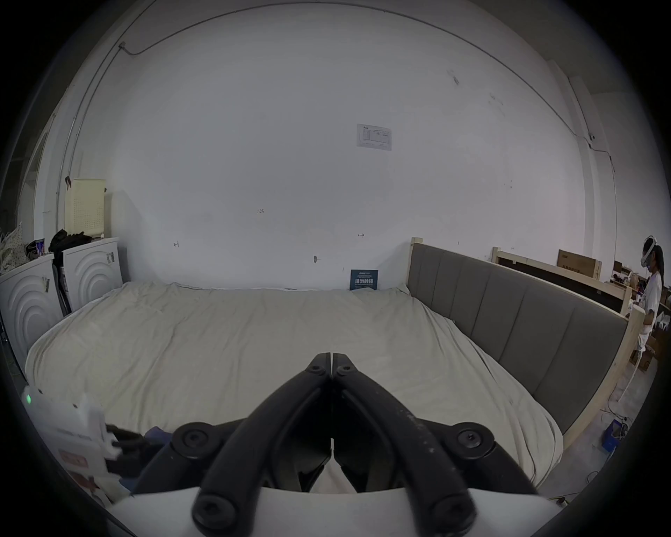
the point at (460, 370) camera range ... 46 centimeters
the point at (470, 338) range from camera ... 57 centimeters
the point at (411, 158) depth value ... 111 centimeters
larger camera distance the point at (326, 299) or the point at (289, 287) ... the point at (289, 287)
